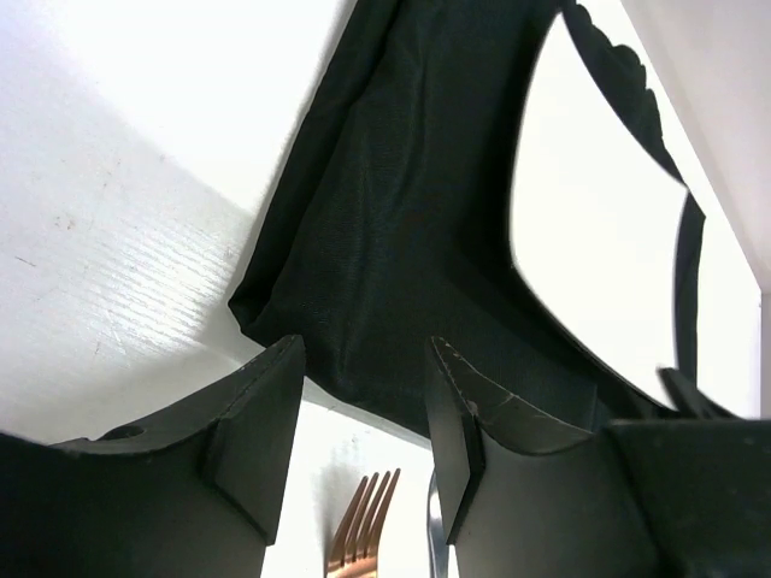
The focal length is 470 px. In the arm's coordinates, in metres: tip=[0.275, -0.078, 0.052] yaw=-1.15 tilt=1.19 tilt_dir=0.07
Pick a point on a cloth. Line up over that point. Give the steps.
Cloth: at (381, 253)
Where the gripper would land: (319, 351)
Gap right in the picture ≈ 0.034 m
Gap up in the picture ≈ 0.043 m
Picture right, in the arm's axes = (cos(yaw), sin(yaw)) = (cos(-1.15), sin(-1.15)) = (0.408, -0.913)
Picture up, in the arm's axes = (-sin(yaw), cos(yaw)) = (0.913, 0.408)
Move = gap right × picture right + gap up × picture up = 0.034 × (0.408, -0.913) + 0.043 × (0.913, 0.408) = (0.053, -0.013) m
New position = tip + move = (0.275, -0.078) + (0.053, -0.013) = (0.328, -0.091) m
Length of the move = √(0.053² + (-0.013)²) = 0.055 m
Lined up before the move (within 0.02 m)? 0.055 ≥ 0.02, so no
